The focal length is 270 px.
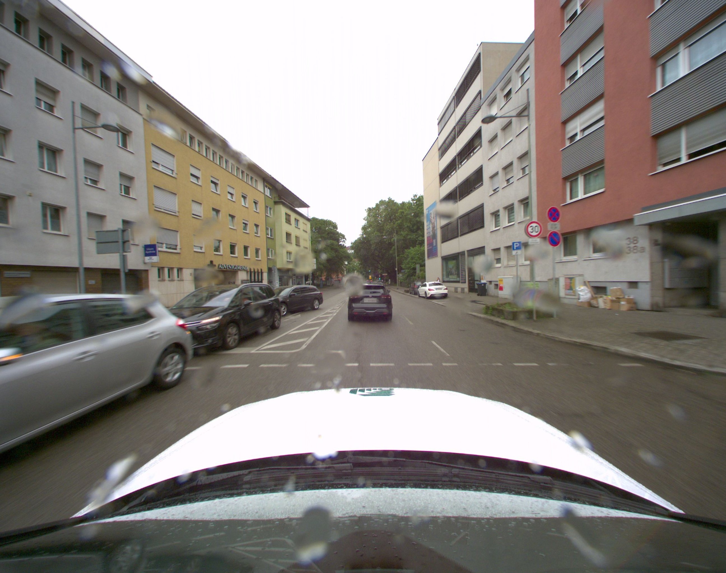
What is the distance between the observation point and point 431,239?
3544 centimetres

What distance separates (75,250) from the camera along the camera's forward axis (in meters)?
14.5

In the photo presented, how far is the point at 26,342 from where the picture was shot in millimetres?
2776

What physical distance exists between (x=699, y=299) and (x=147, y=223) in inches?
1156

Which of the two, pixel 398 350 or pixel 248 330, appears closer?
pixel 398 350

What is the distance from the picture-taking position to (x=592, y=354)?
6.50m

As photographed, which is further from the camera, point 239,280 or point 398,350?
point 239,280

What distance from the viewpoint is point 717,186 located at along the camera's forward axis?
8.04 meters

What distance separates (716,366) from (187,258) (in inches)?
1094

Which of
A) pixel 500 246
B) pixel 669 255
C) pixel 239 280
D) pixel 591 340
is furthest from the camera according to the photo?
pixel 239 280

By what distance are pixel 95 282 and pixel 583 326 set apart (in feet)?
77.6

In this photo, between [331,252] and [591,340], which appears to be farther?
[331,252]

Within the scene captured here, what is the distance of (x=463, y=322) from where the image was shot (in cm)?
1116

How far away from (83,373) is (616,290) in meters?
15.6

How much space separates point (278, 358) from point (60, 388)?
372cm

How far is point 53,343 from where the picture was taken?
117 inches

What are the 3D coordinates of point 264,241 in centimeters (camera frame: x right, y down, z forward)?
(-1346, -562, 3535)

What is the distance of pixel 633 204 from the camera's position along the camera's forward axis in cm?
1033

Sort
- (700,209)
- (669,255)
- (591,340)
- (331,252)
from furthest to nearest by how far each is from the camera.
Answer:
(331,252) → (669,255) → (700,209) → (591,340)

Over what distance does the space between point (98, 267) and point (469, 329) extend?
2004 cm

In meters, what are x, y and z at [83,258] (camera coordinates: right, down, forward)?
(-15.53, -1.41, 14.83)

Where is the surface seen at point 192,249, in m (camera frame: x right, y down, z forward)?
(-14.93, -2.97, 23.11)

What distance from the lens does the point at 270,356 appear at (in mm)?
6299
